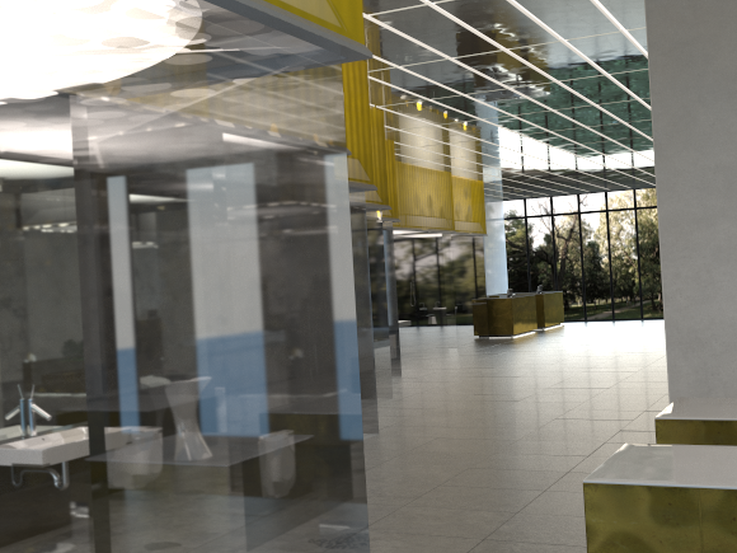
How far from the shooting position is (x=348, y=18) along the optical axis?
682cm

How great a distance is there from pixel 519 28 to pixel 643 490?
34.2ft

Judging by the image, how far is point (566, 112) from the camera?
2501 centimetres

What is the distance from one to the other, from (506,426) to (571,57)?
6118 mm

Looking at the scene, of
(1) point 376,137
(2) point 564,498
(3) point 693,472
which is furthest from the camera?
(1) point 376,137

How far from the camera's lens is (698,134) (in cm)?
1249

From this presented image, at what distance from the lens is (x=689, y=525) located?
22.0ft

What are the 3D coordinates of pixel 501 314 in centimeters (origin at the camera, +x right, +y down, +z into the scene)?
(485, 144, 4248)

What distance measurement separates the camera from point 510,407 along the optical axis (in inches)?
801

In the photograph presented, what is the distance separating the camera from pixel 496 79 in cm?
2006

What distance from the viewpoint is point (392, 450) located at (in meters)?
15.7

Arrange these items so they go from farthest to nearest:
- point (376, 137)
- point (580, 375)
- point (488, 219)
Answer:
point (488, 219)
point (580, 375)
point (376, 137)

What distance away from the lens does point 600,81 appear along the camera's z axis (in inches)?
837

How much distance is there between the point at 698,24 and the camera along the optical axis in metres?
12.5

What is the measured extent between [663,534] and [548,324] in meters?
41.2

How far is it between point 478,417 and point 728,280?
24.0 feet

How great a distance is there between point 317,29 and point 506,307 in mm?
36622

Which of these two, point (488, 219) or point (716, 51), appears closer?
point (716, 51)

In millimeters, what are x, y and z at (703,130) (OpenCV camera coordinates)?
(3534, -1576, 12476)

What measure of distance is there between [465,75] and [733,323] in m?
8.36

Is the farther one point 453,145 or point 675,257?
point 453,145

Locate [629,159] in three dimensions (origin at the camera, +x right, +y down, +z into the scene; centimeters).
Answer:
(828, -380, 3715)

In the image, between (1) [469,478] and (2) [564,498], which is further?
(1) [469,478]
